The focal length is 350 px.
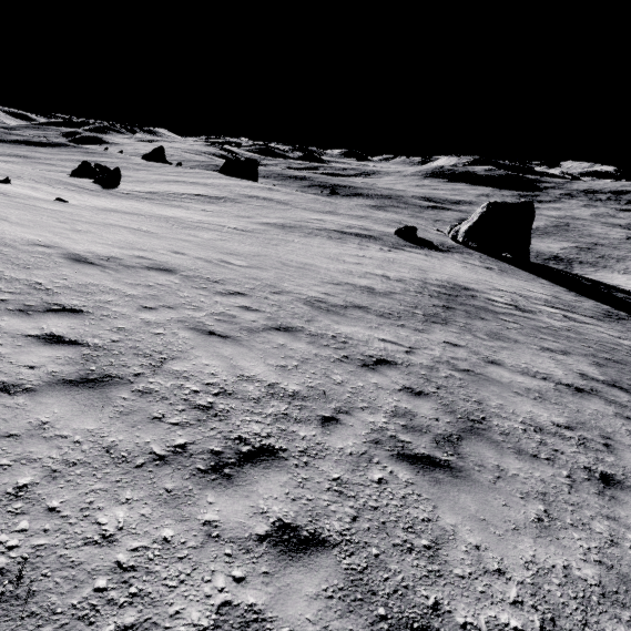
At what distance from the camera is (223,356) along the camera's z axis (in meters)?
5.85

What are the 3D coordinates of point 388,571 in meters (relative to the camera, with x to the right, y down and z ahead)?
(0.67, 2.35, 3.26)

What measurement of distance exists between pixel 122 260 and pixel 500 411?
31.9 ft

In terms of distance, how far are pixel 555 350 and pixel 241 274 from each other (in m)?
11.0

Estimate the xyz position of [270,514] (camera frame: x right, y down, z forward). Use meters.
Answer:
(-0.44, 1.91, 3.38)

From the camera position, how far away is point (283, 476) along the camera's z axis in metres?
3.86

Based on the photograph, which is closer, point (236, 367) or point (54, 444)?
point (54, 444)

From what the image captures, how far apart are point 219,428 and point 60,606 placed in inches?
83.6

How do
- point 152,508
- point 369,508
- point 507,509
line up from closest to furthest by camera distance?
point 152,508
point 369,508
point 507,509

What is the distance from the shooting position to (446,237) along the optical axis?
49.3 metres

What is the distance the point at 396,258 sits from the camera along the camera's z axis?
23.8 metres

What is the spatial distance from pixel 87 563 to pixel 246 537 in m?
1.22

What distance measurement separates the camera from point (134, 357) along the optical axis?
5.01 meters

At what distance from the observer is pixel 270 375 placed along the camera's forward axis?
578 centimetres

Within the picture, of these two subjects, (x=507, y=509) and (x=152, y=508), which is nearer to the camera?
(x=152, y=508)

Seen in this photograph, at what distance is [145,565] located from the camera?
2613mm

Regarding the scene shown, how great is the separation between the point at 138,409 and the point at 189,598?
214 centimetres

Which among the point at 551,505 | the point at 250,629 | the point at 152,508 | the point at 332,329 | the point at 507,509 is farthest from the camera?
the point at 332,329

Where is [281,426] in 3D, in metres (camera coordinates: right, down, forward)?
(-0.46, 1.46, 4.65)

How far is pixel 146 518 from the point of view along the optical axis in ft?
9.65

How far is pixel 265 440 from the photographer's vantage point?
4288 millimetres

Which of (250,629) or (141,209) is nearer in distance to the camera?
(250,629)

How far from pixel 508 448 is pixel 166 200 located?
36616mm
